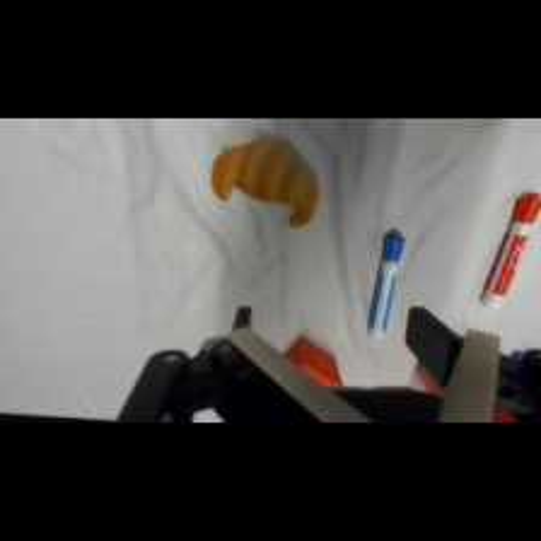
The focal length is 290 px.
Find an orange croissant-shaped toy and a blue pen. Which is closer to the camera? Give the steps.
Orange croissant-shaped toy: at (266, 170), depth: about 27.1 cm
Blue pen: at (392, 247), depth: about 31.2 cm
Compare the depths: 27.1 < 31.2
Answer: orange croissant-shaped toy
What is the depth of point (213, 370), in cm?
10.3
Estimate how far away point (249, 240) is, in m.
0.321
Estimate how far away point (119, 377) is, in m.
0.392
